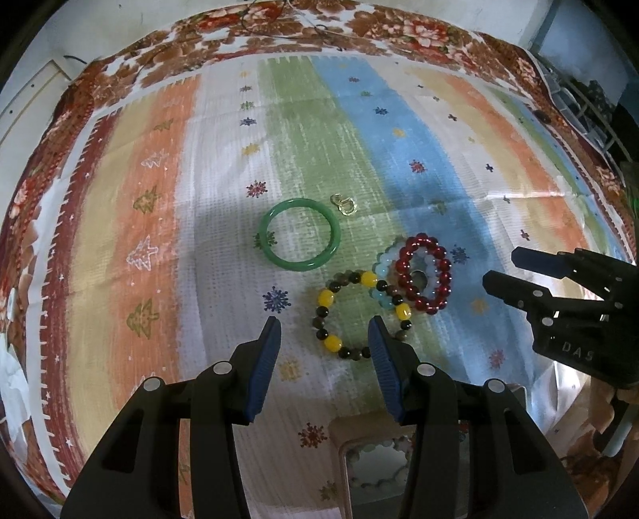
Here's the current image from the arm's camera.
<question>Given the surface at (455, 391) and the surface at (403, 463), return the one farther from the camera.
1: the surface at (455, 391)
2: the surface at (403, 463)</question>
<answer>2</answer>
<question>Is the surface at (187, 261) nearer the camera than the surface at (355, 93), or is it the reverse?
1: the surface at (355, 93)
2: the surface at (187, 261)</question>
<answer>2</answer>
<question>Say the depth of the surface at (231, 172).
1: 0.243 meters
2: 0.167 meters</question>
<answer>1</answer>
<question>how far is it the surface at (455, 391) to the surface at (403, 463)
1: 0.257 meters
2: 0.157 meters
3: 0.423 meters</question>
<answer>2</answer>
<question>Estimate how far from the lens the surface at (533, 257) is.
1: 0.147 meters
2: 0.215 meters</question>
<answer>1</answer>
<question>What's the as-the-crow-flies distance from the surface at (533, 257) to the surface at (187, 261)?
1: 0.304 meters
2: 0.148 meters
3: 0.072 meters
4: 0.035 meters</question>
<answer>1</answer>
